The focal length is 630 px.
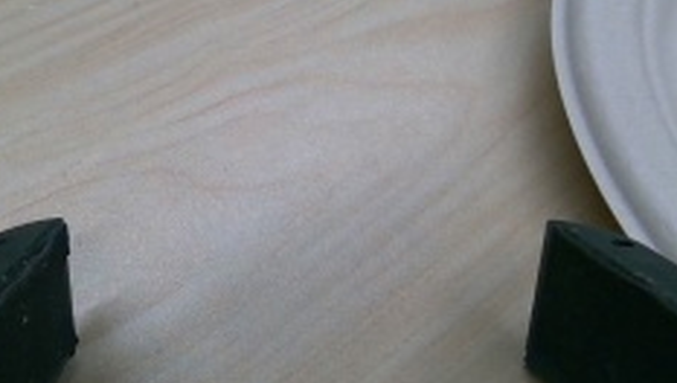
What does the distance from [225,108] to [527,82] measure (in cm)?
6.4

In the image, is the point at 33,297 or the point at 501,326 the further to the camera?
the point at 501,326

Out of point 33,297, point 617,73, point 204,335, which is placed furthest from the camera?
point 617,73

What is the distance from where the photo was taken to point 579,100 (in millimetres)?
123

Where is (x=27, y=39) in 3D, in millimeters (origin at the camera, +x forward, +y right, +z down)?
(131, -67, -33)

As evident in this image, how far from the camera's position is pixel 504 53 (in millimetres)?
144

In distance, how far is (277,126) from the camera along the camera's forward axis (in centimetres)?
12.6

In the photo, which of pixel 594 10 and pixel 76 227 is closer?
pixel 76 227

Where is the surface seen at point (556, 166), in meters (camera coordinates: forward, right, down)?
(0.129, 0.041, -0.004)

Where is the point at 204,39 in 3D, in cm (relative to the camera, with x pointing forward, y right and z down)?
(13.7, -2.9, -3.3)

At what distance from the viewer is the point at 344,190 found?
0.120m

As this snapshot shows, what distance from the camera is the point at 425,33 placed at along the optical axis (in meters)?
0.145

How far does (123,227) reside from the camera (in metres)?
0.110

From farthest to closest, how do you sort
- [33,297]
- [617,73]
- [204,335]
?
[617,73], [204,335], [33,297]

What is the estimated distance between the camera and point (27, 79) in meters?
0.125

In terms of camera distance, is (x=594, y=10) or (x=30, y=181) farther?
(x=594, y=10)

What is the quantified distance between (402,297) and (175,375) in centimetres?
4.0

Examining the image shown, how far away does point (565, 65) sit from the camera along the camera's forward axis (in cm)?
12.7

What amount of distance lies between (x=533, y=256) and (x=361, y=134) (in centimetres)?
3.9

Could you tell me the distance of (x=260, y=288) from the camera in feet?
0.352

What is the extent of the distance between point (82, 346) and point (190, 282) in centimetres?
2.1

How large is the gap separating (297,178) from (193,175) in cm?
2.0
